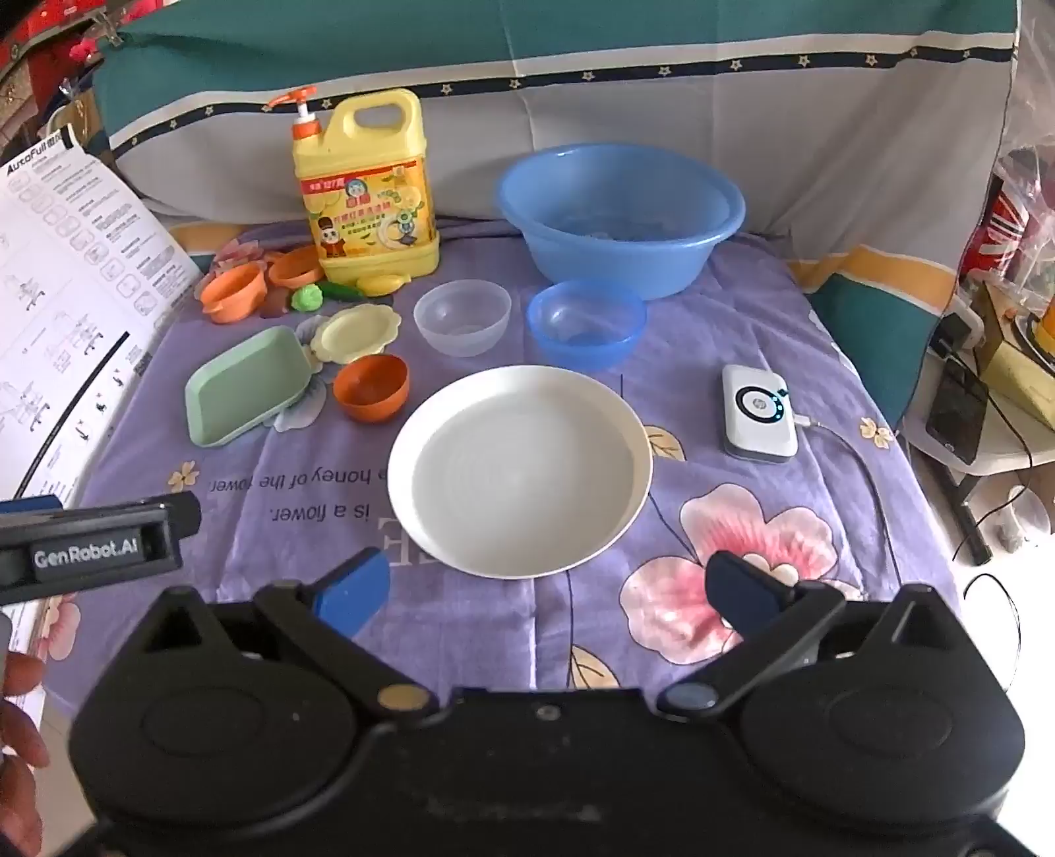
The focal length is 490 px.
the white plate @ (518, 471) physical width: 19 cm
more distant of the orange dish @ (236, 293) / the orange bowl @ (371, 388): the orange dish
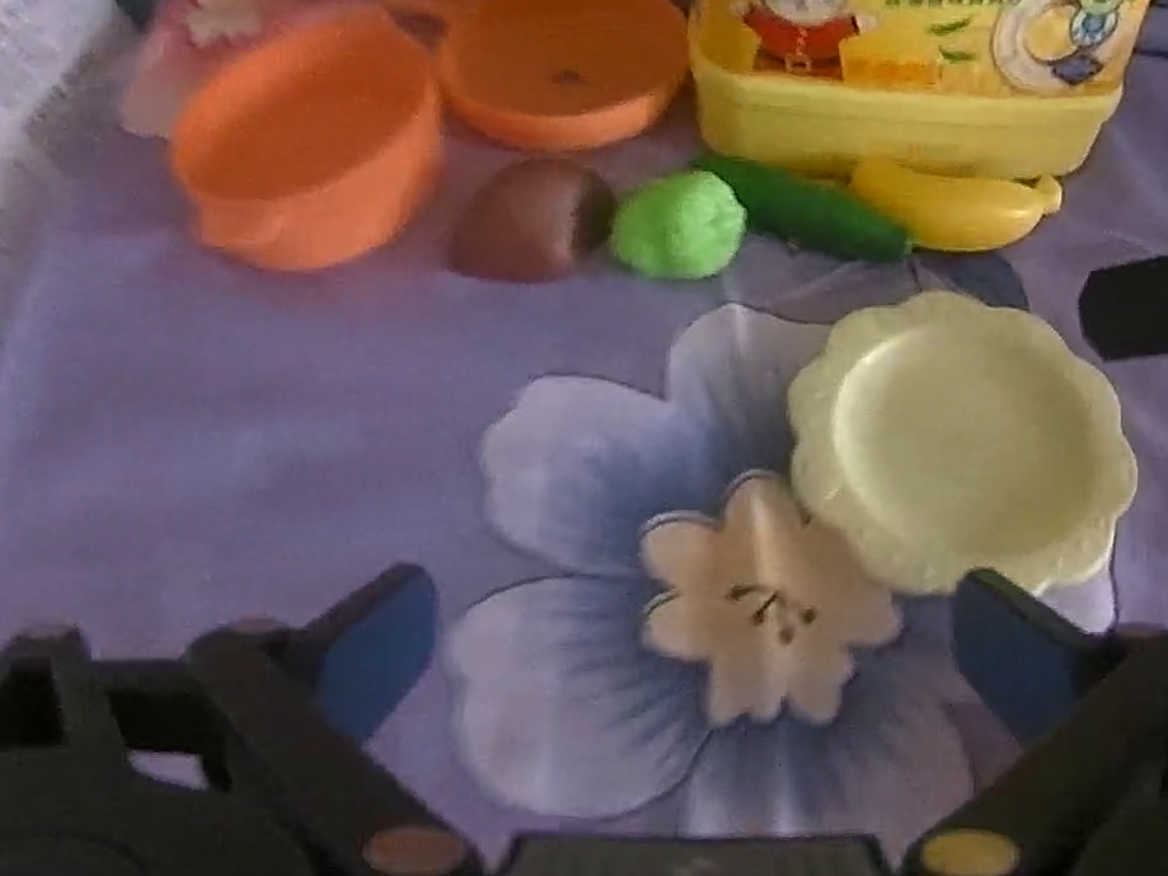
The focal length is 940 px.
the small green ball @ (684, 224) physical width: 4 cm
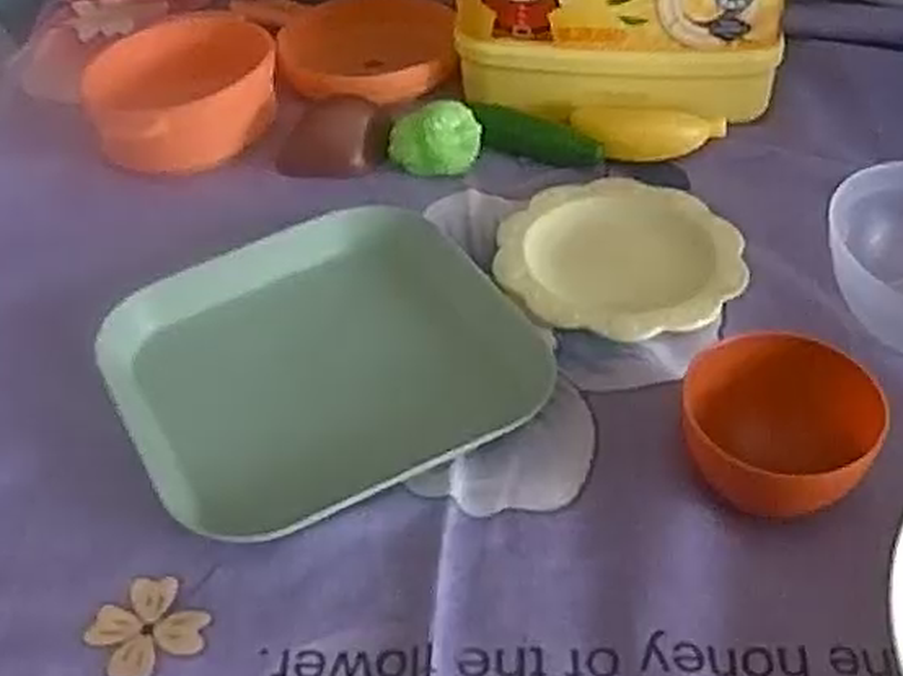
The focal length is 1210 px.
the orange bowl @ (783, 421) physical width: 7 cm
